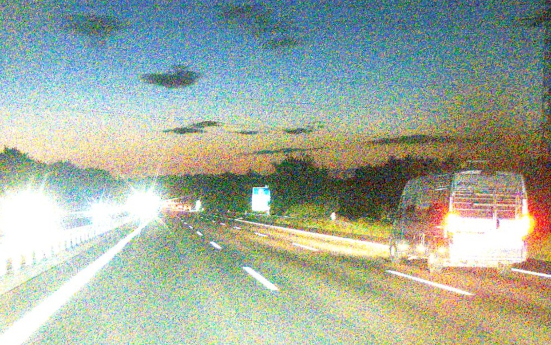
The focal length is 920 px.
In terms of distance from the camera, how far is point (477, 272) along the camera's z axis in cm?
2428

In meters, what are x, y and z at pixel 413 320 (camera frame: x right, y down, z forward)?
(1.96, 2.01, 13.30)

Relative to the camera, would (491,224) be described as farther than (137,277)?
Yes

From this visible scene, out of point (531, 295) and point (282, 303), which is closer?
point (282, 303)

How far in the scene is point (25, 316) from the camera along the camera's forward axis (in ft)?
41.6

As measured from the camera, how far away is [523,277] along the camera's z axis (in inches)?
903

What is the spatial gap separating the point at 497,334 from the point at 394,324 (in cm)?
137

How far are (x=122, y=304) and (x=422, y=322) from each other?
4636mm

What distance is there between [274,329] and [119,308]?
291 centimetres

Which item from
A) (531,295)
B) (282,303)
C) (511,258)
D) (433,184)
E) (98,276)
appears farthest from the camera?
(433,184)

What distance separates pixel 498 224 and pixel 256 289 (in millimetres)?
6839

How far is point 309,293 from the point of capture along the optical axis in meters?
17.1

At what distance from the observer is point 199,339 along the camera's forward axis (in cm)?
1072

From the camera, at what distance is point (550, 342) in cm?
1142

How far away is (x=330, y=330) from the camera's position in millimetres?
12005

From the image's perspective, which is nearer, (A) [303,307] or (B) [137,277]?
(A) [303,307]

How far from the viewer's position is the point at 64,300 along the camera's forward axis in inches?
577

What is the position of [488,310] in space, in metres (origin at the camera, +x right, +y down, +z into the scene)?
(3.36, 2.09, 14.95)

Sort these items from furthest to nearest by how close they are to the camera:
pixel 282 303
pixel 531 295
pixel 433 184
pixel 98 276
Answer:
pixel 433 184, pixel 98 276, pixel 531 295, pixel 282 303

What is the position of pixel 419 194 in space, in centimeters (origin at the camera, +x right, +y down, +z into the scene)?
(392, 59, 2578)

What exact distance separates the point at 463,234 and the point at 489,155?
1977 millimetres

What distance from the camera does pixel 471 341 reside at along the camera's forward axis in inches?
445

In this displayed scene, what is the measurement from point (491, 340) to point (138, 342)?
14.1 ft
